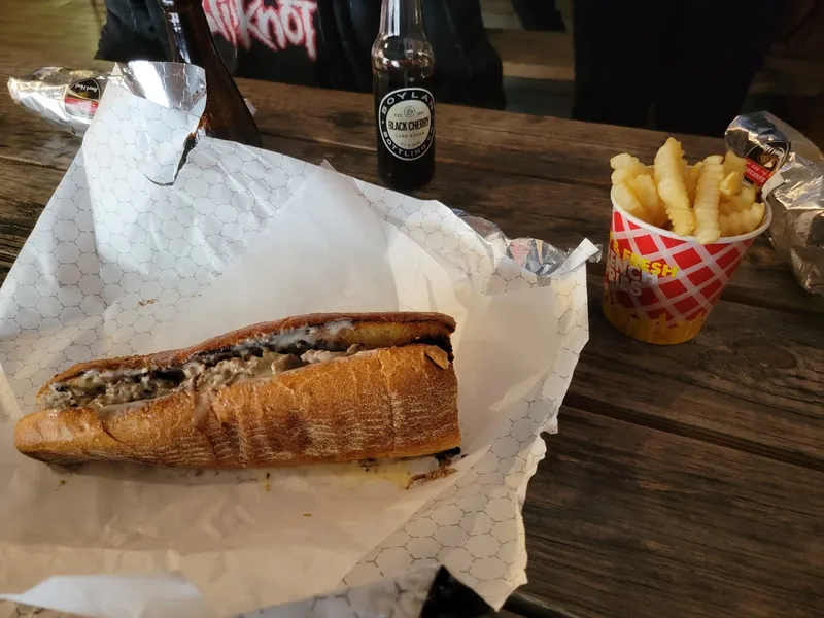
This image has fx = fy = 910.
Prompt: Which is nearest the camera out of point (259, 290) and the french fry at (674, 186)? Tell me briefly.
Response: Looks like the french fry at (674, 186).

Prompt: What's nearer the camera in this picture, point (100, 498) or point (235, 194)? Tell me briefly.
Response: I'd say point (100, 498).

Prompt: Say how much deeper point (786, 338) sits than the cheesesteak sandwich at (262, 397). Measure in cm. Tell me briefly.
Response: Point (786, 338) sits 9.2 centimetres further back.

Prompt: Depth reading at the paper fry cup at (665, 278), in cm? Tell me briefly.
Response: Roughly 51.9 centimetres.

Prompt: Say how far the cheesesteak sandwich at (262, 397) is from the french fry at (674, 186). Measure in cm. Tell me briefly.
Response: They're about 24.4 centimetres apart.

